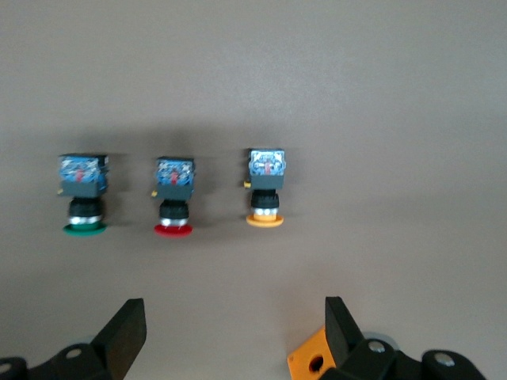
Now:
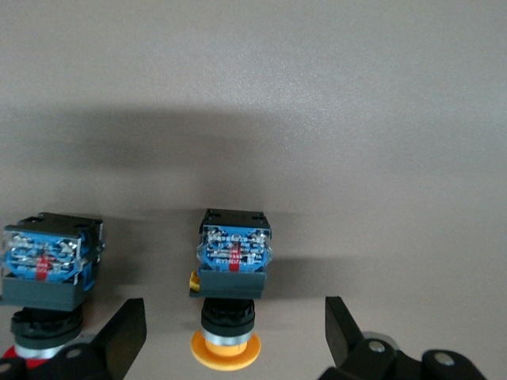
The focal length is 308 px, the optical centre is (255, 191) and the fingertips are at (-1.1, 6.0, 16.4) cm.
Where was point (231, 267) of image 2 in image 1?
[266, 171]
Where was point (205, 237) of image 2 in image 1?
[251, 158]
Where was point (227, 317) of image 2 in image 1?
[265, 199]
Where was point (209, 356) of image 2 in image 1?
[256, 221]
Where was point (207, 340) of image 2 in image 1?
[255, 213]
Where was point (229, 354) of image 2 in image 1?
[267, 219]
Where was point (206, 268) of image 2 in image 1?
[253, 173]
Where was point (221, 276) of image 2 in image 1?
[261, 177]
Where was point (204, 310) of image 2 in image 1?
[252, 198]
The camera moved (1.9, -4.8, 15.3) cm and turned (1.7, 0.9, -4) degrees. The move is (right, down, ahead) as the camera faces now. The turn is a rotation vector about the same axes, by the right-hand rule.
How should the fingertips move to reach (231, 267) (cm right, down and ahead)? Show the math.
Match in image 1: (266, 171)
Lens distortion: small
Without the rotation = (266, 171) rotated by (-1.7, -0.9, 4) degrees = (262, 181)
Parallax in y = 181 - 267 = -86 px
Pixels from centre = 181 - 191 = -10 px
Depth = (focal length * move down - pixels from centre * move ahead) / parallax = (308 * (-4.8) - (-10) * 15.3) / (-86) = (-1478.4 - (-153)) / (-86) = -1325.4 / (-86) = 15.4 cm
Right of the camera = (x - centre x) * depth / focal length = (231 - 255) * 15.4 / 308 = -1.2 cm
Down from the camera = (y - centre y) * depth / focal length = (267 - 191) * 15.4 / 308 = 3.8 cm
Offset = (right, down, depth) - fingertips = (-1.2, 3.8, 15.4) - (-1.1, 6.0, 16.4) = (-0.1, -2.2, -1.0) cm
Would the fingertips close on that exact spot? no
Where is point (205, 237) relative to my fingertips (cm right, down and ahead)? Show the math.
Match in image 1: (251, 158)
Lens distortion: small
Without the rotation = (251, 158) rotated by (-1.7, -0.9, 4) degrees = (248, 167)
Parallax in y = 167 - 237 = -70 px
Pixels from centre = 167 - 191 = -24 px
Depth = (focal length * move down - pixels from centre * move ahead) / parallax = (308 * (-4.8) - (-24) * 15.3) / (-70) = (-1478.4 - (-367.2)) / (-70) = -1111.2 / (-70) = 15.9 cm
Right of the camera = (x - centre x) * depth / focal length = (205 - 255) * 15.9 / 308 = -2.6 cm
Down from the camera = (y - centre y) * depth / focal length = (237 - 191) * 15.9 / 308 = 2.4 cm
Offset = (right, down, depth) - fingertips = (-2.6, 2.4, 15.9) - (-1.1, 6.0, 16.4) = (-1.5, -3.6, -0.5) cm
Would the fingertips close on that exact spot? no
